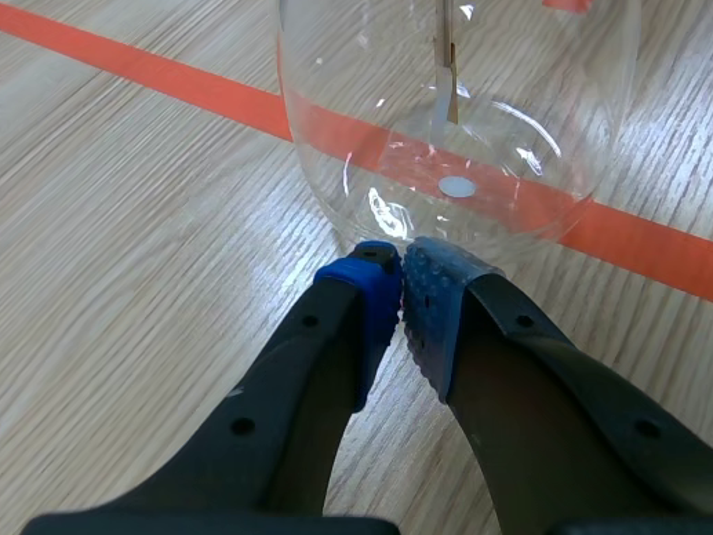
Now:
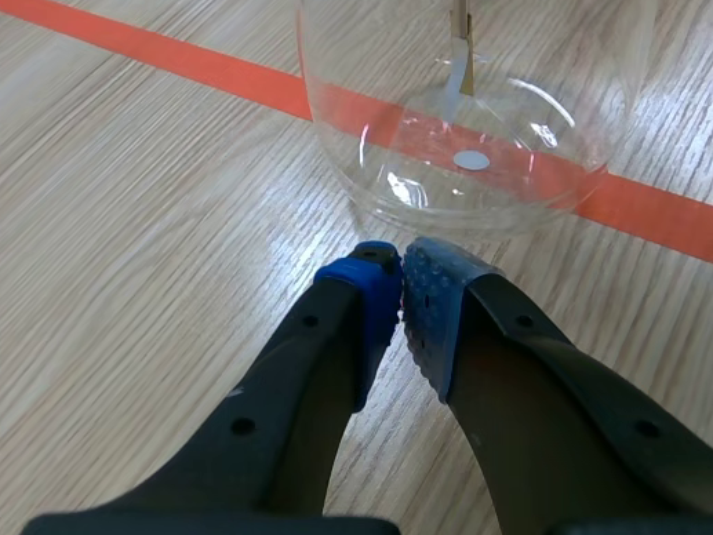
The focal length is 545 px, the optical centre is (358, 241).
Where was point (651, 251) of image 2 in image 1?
[636, 282]
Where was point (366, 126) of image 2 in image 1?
[351, 149]
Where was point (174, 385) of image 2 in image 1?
[151, 415]
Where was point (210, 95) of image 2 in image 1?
[196, 115]
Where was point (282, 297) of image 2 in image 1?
[262, 325]
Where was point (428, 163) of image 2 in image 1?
[413, 189]
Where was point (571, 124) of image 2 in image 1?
[557, 151]
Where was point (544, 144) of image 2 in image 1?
[529, 170]
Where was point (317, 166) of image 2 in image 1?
[301, 191]
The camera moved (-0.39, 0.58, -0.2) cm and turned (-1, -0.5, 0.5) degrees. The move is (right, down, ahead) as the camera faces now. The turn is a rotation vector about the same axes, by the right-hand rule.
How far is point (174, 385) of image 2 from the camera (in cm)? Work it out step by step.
Same point in image 1: (151, 415)
Lens distortion: small
Without the rotation = (151, 415) rotated by (1, 0.5, -0.5) degrees = (159, 406)
Shift in y = 406 - 385 = 21 px
Pixels from centre = 406 - 241 = 165 px
Depth = (focal length · move down - pixels from centre · move ahead) / shift = (545 · 0.58 - 165 · (-0.2)) / 21 = (316.1 - (-33)) / 21 = 349.1 / 21 = 16.6 cm
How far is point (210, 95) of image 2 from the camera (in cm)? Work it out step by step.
Same point in image 1: (196, 115)
Lens distortion: small
Without the rotation = (196, 115) rotated by (1, 0.5, -0.5) degrees = (199, 107)
Shift in y = 107 - 95 = 12 px
Pixels from centre = 107 - 241 = -134 px
Depth = (focal length · move down - pixels from centre · move ahead) / shift = (545 · 0.58 - (-134) · (-0.2)) / 12 = (316.1 - 26.8) / 12 = 289.3 / 12 = 24.1 cm
